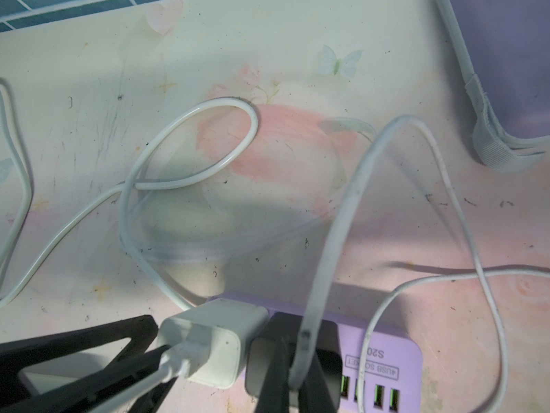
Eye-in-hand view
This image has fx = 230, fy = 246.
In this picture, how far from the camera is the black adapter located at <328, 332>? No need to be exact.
14 centimetres
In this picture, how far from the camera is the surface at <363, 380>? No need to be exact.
15 centimetres
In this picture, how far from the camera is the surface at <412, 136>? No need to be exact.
20 centimetres
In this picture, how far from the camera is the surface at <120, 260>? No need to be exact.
25 centimetres
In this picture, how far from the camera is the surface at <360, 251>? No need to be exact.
19 centimetres
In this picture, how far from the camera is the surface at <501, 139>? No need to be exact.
16 centimetres
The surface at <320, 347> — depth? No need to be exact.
11 centimetres
